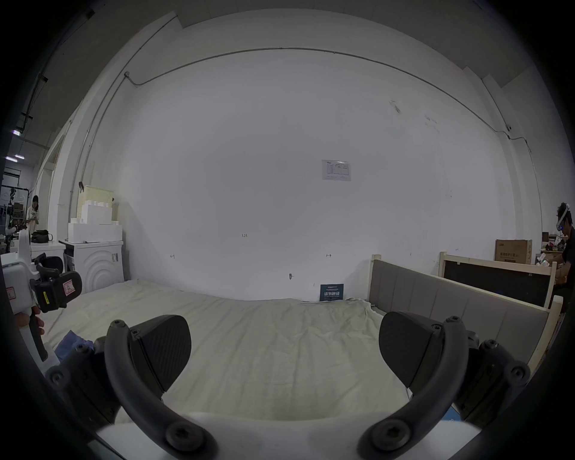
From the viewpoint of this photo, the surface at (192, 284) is 118.4cm away.
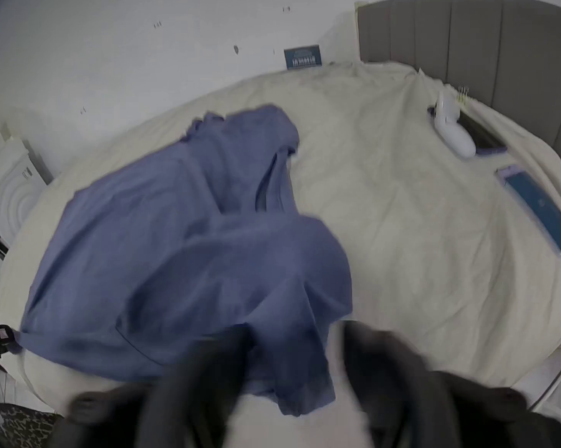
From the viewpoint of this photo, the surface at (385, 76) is 50.0cm away.
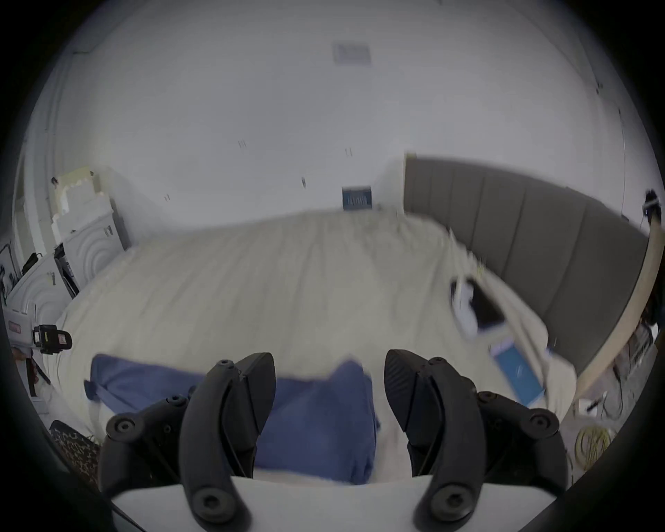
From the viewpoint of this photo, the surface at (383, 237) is 68.4cm away.
